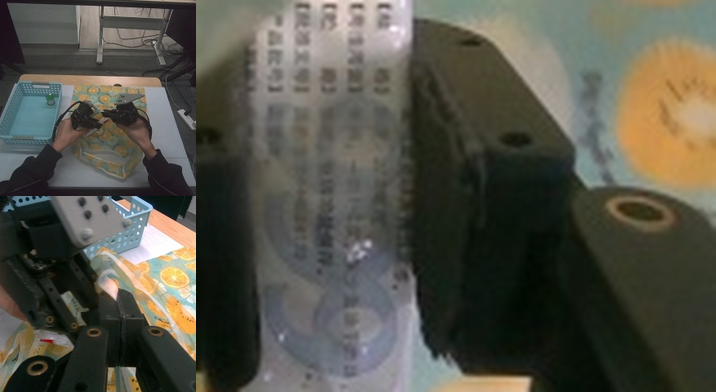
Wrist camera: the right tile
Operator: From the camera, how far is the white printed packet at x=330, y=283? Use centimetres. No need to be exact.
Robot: 10
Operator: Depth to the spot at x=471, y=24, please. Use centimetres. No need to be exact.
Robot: 20
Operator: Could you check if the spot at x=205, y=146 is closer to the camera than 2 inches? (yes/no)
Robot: No.
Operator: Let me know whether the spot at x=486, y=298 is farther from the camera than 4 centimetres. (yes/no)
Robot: Yes.
